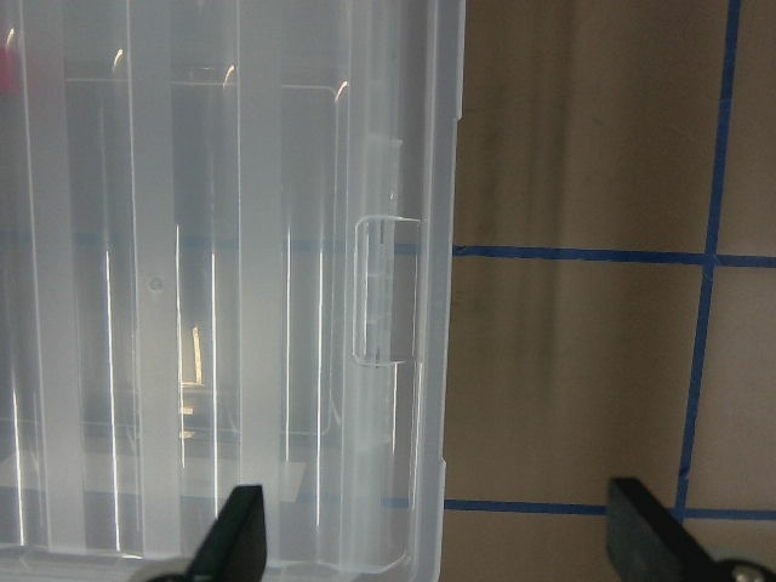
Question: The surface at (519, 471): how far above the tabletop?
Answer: Around 0.0 centimeters

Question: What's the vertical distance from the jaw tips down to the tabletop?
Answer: Around 34.3 centimeters

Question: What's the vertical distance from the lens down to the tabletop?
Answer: Around 49.4 centimeters

